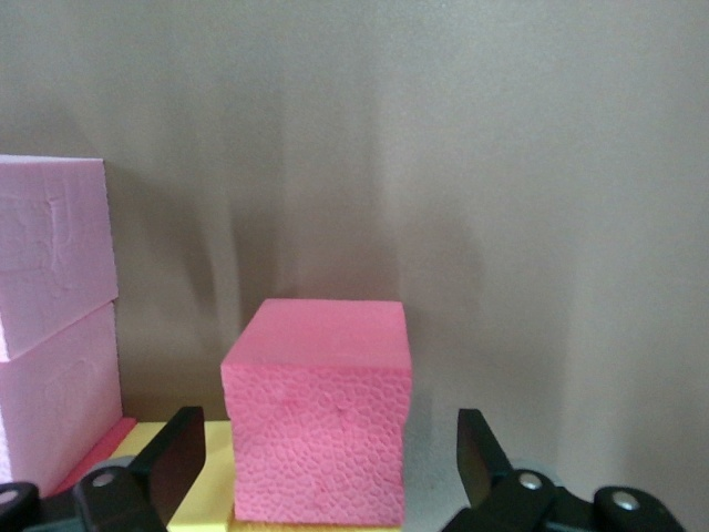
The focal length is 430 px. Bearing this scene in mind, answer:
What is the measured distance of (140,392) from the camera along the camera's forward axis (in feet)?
0.65

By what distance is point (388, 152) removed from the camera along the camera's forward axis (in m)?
0.17

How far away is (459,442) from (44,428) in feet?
0.48

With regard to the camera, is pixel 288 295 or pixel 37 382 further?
pixel 288 295

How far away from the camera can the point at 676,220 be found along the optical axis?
6.80 inches

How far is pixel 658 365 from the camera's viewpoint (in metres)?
0.19

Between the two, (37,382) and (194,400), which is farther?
(194,400)

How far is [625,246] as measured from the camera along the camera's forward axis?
0.578 ft

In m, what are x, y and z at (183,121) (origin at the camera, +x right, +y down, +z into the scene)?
(-0.069, -0.059, 0.168)

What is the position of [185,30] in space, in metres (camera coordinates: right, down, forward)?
(-0.064, -0.090, 0.159)

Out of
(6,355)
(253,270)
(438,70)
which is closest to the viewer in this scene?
(6,355)

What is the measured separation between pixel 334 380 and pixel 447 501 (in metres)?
0.13

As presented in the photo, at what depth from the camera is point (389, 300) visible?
18.5 cm

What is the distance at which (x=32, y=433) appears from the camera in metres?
0.14

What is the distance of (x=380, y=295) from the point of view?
18.4cm

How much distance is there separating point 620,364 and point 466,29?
0.15m

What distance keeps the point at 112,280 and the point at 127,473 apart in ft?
0.33
